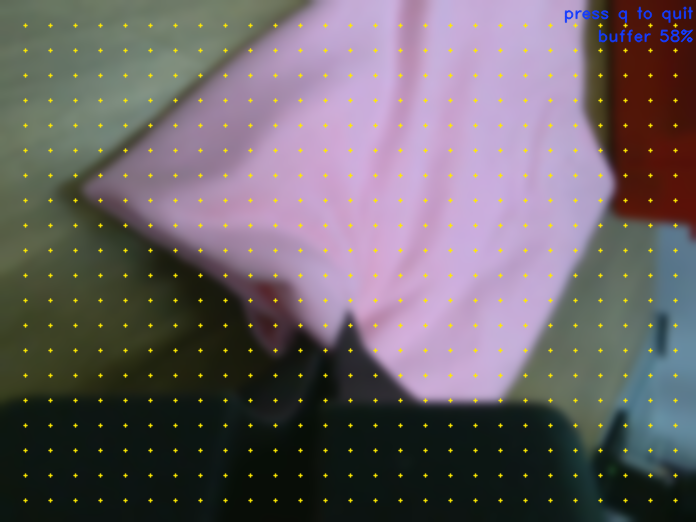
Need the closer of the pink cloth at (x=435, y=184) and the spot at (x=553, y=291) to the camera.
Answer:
The pink cloth at (x=435, y=184) is nearer.
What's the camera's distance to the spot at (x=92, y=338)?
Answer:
Depth: 10.8 cm.
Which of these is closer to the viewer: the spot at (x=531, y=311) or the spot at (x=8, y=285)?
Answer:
I'd say the spot at (x=8, y=285).
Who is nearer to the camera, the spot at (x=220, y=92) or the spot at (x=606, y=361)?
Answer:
The spot at (x=220, y=92) is the nearer one.
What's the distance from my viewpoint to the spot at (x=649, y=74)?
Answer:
I'd estimate 33.9 cm.
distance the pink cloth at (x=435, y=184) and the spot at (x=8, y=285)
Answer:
It's about 14.6 cm.
